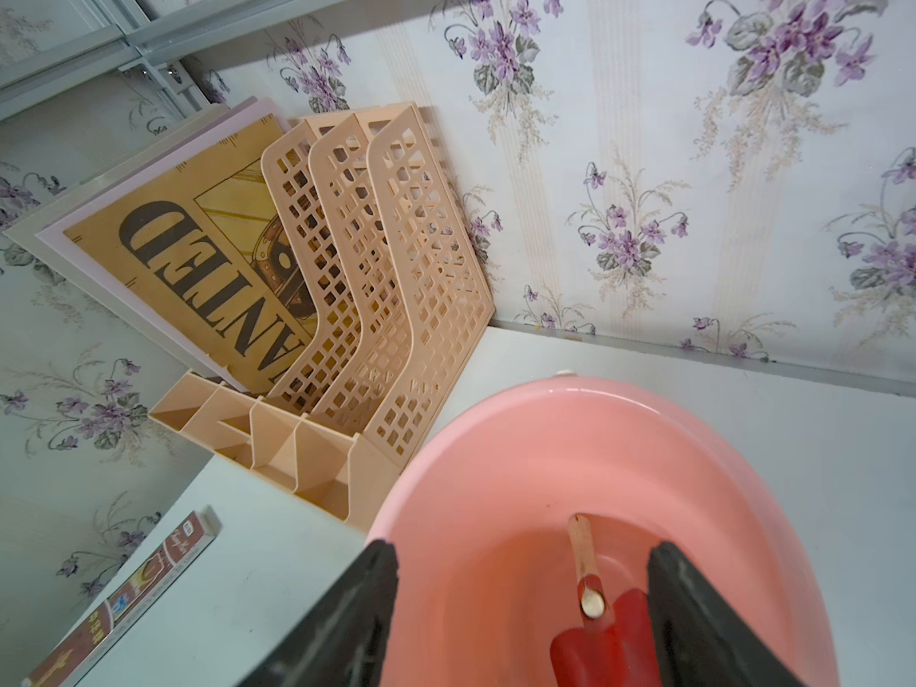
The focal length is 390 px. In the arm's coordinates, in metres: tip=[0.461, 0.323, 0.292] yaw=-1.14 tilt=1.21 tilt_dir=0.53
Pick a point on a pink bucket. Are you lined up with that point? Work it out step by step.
Pink bucket: pixel (683, 480)
Where the gripper would land, going straight down: (607, 666)
Gap right in the picture ≈ 0.067 m
Gap up in the picture ≈ 0.074 m
Picture right, in the arm's axes = (cos(yaw), sin(yaw)) = (cos(-1.14), sin(-1.14)) = (0.418, -0.909)
Picture up, in the arm's axes = (-sin(yaw), cos(yaw)) = (0.909, 0.418)
Move = gap right * picture right + gap up * picture up = 0.067 * (0.418, -0.909) + 0.074 * (0.909, 0.418) = (0.095, -0.030) m
New position = tip + move = (0.461, 0.323) + (0.095, -0.030) = (0.556, 0.293) m
Length of the move = sqrt(0.095^2 + (-0.030)^2) = 0.100 m
Lined up (within 0.02 m)? 0.100 >= 0.02, so no
